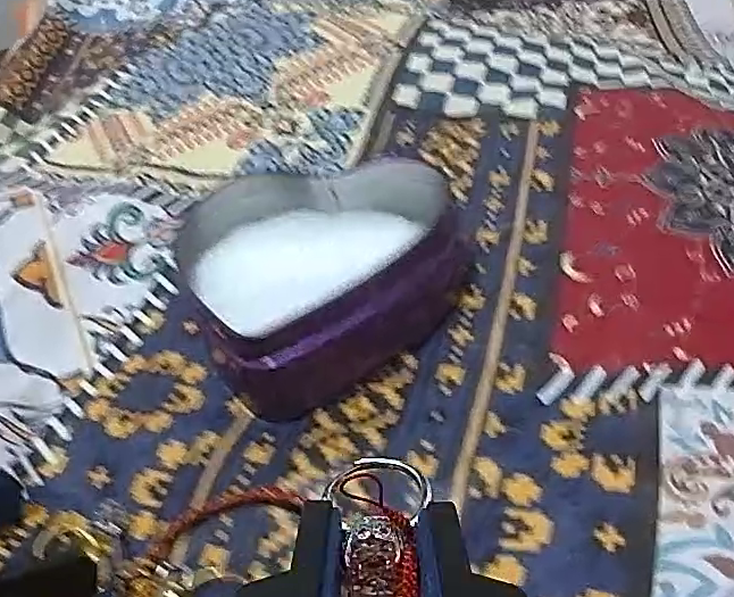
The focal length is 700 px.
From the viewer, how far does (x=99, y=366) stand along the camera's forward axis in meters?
0.24

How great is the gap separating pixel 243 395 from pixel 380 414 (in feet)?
0.14

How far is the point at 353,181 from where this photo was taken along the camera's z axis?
0.845 feet

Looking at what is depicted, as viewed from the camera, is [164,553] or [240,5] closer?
[164,553]

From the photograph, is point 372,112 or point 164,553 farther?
point 372,112

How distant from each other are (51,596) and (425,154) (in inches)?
9.05

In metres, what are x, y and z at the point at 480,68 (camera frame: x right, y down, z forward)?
(0.059, -0.121, 0.351)

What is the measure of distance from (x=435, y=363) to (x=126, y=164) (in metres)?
0.20

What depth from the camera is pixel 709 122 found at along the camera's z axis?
0.30 metres

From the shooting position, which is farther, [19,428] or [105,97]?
[105,97]

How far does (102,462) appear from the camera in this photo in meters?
0.21

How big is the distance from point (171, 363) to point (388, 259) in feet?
0.29

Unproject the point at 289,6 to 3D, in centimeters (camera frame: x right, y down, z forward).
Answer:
(-5.0, -19.2, 43.1)

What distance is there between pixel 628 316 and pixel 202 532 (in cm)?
14.4

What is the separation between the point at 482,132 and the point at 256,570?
0.731 ft

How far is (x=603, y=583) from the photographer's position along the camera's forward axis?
14.5cm

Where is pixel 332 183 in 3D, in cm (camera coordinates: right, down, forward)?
(-1.3, -4.3, 26.1)

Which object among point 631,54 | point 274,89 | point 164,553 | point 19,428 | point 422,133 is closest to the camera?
point 164,553

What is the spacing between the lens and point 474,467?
0.18 m

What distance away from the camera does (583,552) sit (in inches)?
6.02

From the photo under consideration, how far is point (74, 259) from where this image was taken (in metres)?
0.28

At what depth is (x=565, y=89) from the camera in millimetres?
343

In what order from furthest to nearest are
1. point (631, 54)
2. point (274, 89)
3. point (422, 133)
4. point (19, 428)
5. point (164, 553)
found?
point (631, 54) → point (274, 89) → point (422, 133) → point (19, 428) → point (164, 553)
